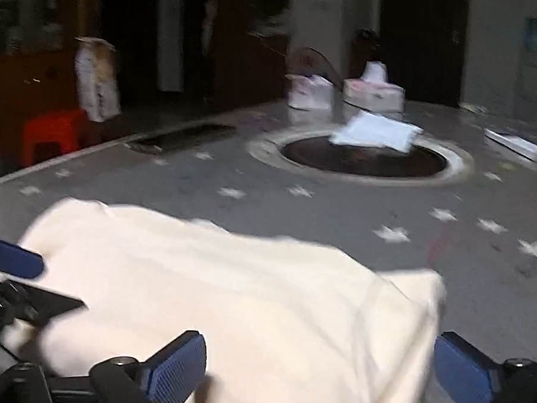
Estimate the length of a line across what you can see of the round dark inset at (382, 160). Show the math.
Real span ≈ 22.7 cm
Edge pixels: (280, 149), (447, 167)
Span in pixels = √((447 − 280)² + (167 − 149)²) = 168 px
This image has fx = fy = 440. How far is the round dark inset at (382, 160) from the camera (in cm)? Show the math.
Distance from the camera = focal length × real span ÷ span in pixels = 440 × 22.7 ÷ 168 = 59.5 cm
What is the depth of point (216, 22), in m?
3.69
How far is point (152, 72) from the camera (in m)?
4.79
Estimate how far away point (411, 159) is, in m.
0.59
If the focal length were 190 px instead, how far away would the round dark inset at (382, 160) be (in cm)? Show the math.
Distance from the camera = focal length × real span ÷ span in pixels = 190 × 22.7 ÷ 168 = 25.7 cm
